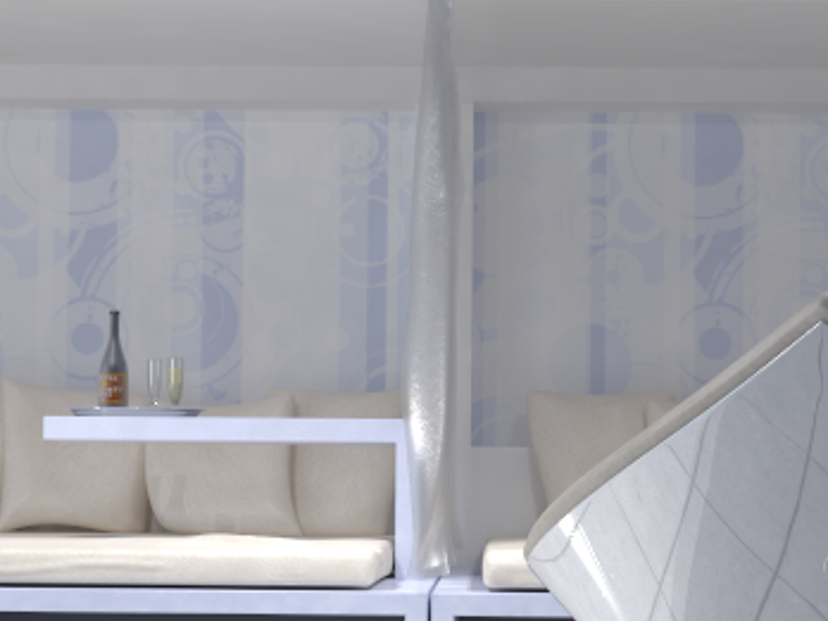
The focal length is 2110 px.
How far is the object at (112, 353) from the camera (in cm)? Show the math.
Edges: (113, 309), (113, 406)
Actual span: about 28.5 cm
Span in pixels = 406 - 309 = 97 px
Depth = focal length * actual span / span in pixels = 2110 * 28.5 / 97 = 619.9 cm
